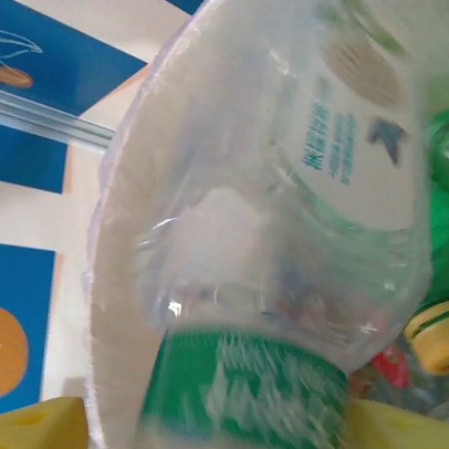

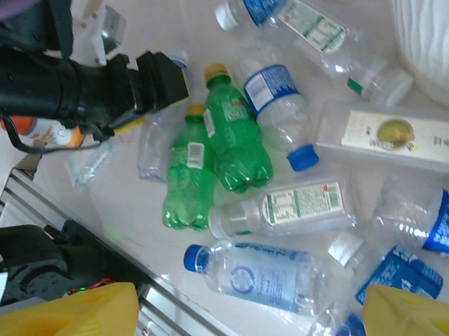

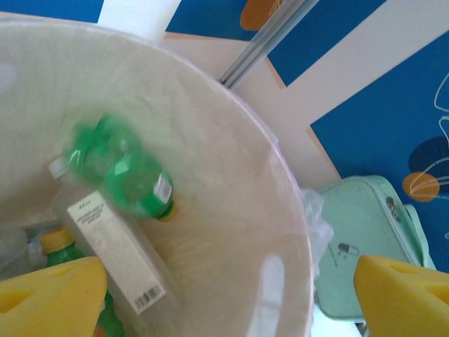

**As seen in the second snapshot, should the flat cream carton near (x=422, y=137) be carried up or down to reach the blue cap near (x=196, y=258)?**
down

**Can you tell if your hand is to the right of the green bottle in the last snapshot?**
yes

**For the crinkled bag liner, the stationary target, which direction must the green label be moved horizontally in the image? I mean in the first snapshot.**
left

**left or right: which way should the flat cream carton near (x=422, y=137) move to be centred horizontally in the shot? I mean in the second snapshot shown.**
left

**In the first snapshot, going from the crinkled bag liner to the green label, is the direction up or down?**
down

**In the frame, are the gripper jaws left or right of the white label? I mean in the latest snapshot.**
right

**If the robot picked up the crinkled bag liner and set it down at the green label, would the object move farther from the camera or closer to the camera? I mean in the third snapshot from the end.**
closer

